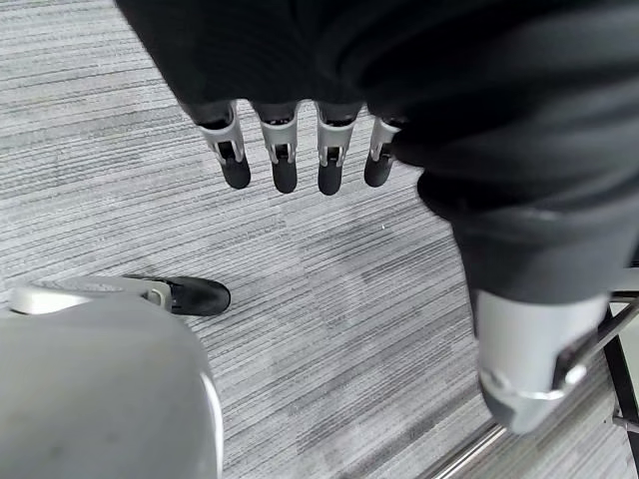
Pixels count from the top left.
(1) i need the depth for the spot at 302,205
(Unit: m) Digits only.
Solution: 0.657
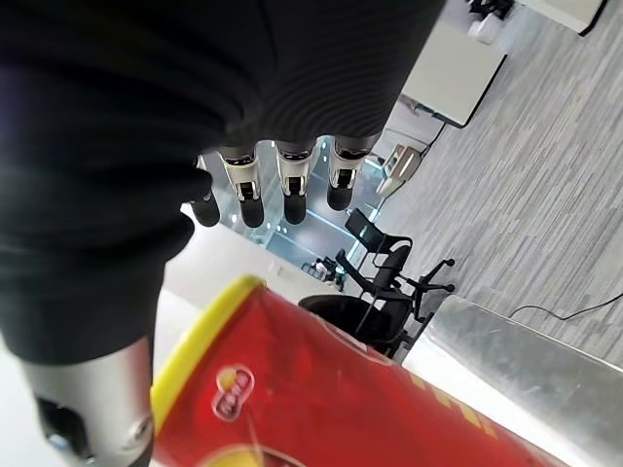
(2) i need the depth for the spot at 130,269
(Unit: m) Digits only.
Solution: 0.056
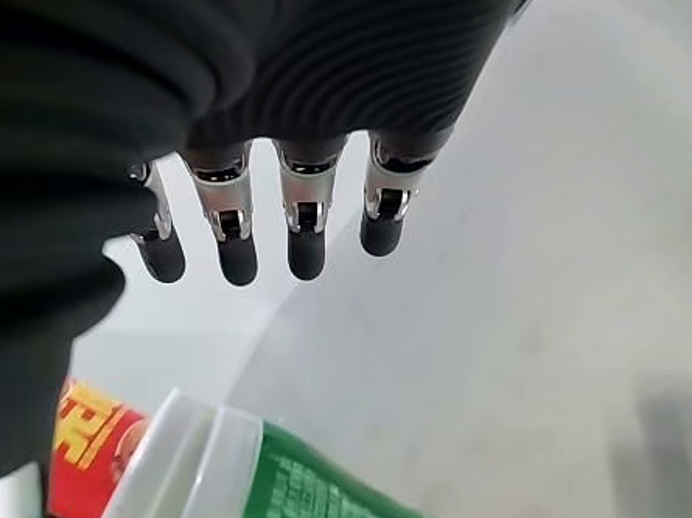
(3) i need the depth for the spot at 184,119
(Unit: m) Digits only.
Solution: 0.067
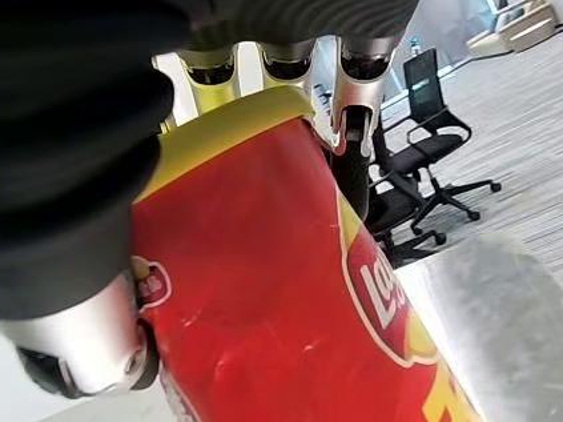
(4) i need the depth for the spot at 510,281
(Unit: m) Digits only.
Solution: 0.383
